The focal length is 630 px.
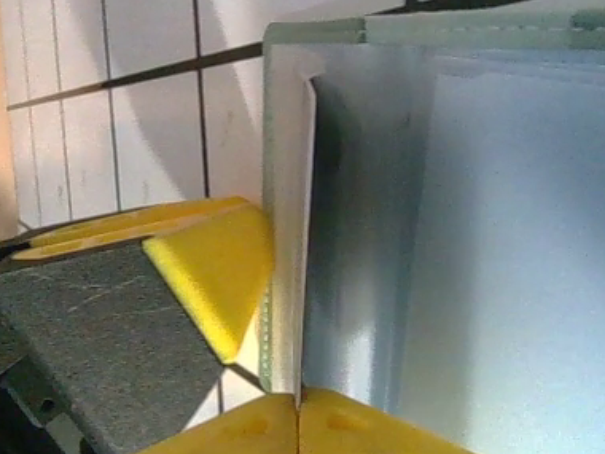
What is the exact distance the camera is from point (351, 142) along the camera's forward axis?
135 mm

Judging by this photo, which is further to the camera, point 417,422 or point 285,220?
point 285,220

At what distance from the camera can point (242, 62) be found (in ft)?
0.588

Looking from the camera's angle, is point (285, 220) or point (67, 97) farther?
point (67, 97)

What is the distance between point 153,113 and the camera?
24.4 centimetres

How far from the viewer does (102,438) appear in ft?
0.463

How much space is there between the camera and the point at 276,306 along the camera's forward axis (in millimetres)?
171

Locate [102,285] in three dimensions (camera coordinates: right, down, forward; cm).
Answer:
(-4.4, 1.3, 13.7)

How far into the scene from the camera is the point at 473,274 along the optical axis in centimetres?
11.2

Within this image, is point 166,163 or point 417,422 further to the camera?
point 166,163

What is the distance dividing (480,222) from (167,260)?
6.8cm

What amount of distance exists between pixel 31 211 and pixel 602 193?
0.483 m

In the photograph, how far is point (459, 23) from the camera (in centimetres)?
10.8

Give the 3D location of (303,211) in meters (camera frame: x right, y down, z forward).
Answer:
(0.000, -0.004, 0.143)

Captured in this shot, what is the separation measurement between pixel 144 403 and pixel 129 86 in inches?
6.36

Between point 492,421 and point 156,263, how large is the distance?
0.075m

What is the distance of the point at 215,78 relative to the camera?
0.641 feet

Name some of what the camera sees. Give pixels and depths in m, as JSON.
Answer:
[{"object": "card holder", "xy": [285, 156], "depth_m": 0.159}]
